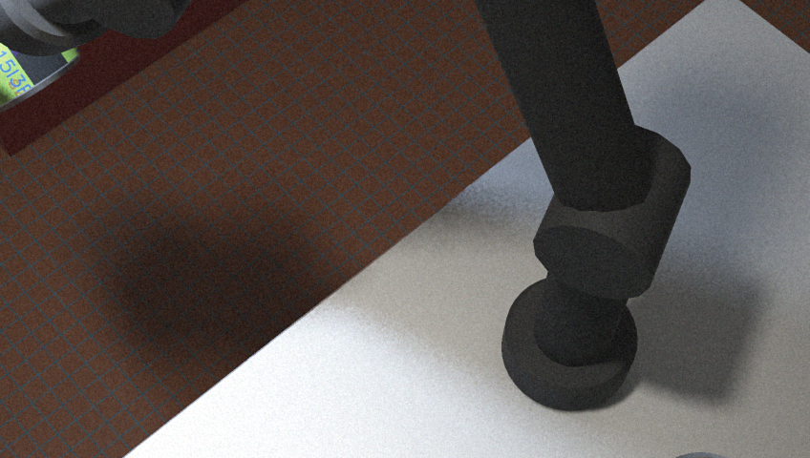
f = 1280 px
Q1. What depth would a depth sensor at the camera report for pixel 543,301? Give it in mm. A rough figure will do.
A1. approximately 830 millimetres

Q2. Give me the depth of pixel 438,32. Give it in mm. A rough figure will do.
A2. approximately 1970 millimetres

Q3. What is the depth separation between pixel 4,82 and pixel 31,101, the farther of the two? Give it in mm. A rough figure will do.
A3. approximately 940 millimetres

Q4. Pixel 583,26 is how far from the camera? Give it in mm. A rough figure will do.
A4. approximately 606 millimetres

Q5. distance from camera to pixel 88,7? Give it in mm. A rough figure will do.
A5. approximately 620 millimetres

